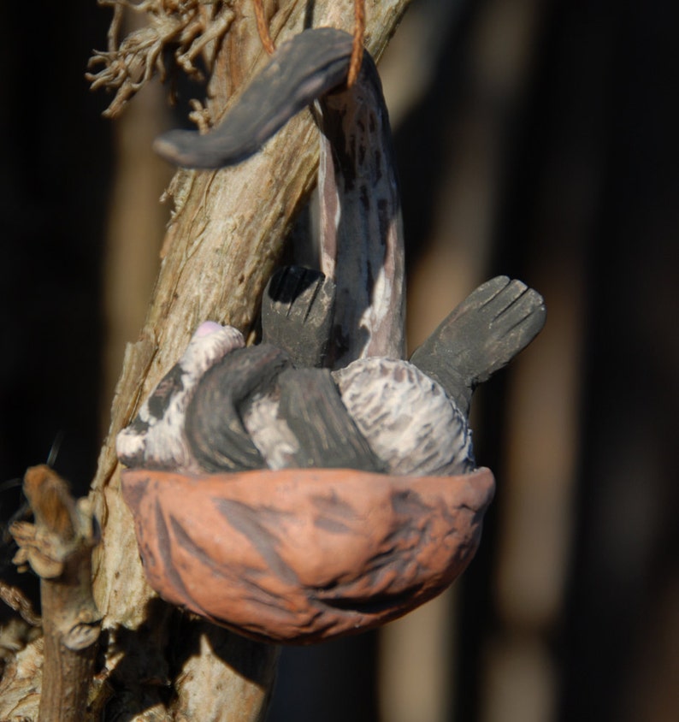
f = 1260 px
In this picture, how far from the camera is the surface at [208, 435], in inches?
5.3
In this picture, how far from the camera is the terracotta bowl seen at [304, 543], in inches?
5.2
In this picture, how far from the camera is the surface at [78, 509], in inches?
5.7
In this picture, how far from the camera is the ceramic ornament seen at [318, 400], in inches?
5.4
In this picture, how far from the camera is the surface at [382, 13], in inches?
6.9
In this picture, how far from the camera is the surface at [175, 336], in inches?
7.0
